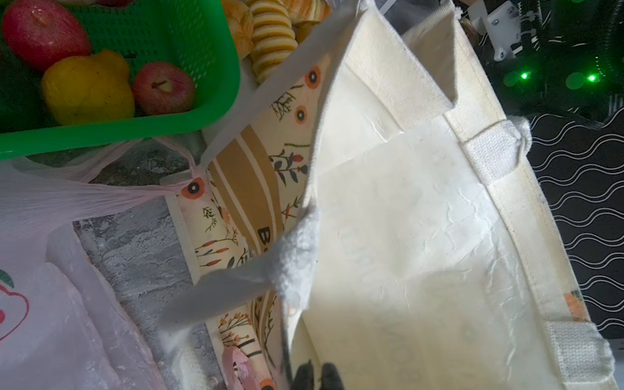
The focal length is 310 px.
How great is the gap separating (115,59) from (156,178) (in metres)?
0.111

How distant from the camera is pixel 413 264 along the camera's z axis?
0.267 m

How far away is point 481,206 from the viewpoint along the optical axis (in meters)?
0.229

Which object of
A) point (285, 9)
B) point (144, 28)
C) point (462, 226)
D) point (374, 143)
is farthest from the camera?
point (285, 9)

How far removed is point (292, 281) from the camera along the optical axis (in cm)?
10.0

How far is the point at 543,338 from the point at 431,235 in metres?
0.108

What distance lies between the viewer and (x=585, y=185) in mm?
574

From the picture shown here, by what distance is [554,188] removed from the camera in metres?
0.616

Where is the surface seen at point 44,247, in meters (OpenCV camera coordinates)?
(-0.236, 0.044, 0.282)

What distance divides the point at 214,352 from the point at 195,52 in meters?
0.297

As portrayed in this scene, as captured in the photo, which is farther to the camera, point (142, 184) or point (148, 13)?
point (148, 13)

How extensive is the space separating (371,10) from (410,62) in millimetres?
28

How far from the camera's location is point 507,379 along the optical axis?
245 millimetres

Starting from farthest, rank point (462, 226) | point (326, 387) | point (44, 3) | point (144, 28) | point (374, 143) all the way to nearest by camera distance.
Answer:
point (144, 28) → point (44, 3) → point (462, 226) → point (374, 143) → point (326, 387)

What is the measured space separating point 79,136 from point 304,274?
8.98 inches

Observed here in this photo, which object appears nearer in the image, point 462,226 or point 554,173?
point 462,226

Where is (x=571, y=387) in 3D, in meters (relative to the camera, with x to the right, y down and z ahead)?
(0.188, 0.130, 0.217)

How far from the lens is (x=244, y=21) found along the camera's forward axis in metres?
0.381

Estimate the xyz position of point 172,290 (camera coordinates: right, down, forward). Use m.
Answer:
(-0.144, 0.092, 0.325)

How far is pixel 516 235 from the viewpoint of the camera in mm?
230

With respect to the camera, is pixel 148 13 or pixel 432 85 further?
pixel 148 13

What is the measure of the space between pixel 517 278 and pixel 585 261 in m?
0.508

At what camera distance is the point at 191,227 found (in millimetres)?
342
